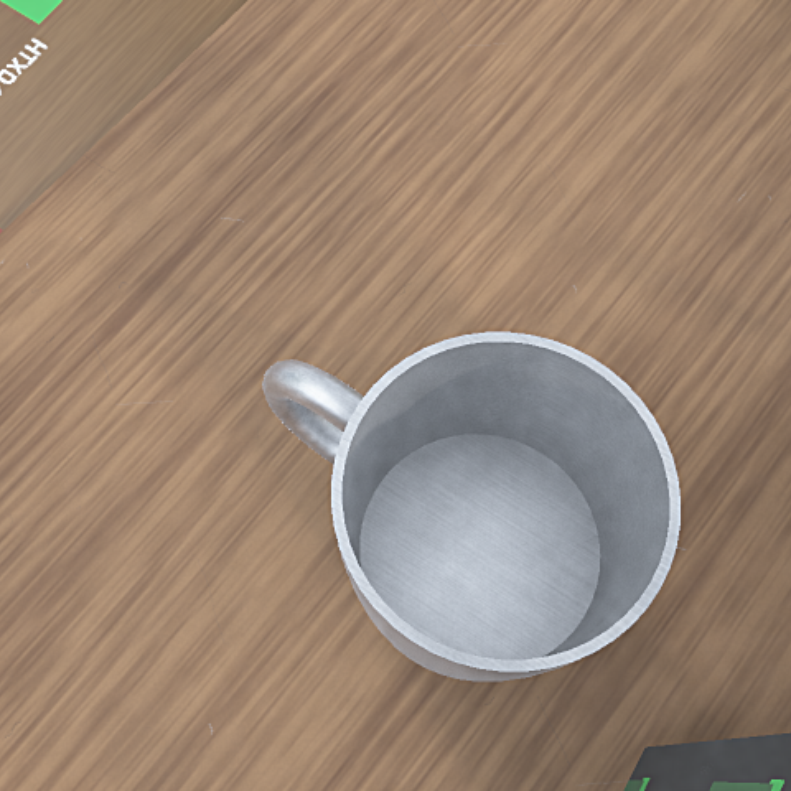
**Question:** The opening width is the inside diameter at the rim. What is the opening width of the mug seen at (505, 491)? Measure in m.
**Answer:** 0.072 meters.

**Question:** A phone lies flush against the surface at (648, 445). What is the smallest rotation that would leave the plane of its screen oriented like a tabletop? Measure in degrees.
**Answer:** 88°.

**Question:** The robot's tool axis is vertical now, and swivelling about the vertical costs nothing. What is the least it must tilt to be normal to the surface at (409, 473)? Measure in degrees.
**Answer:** 0°.

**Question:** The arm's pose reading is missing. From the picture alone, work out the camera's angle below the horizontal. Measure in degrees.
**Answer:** 70°.

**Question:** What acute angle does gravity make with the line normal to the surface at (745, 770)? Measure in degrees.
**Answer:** 90°.

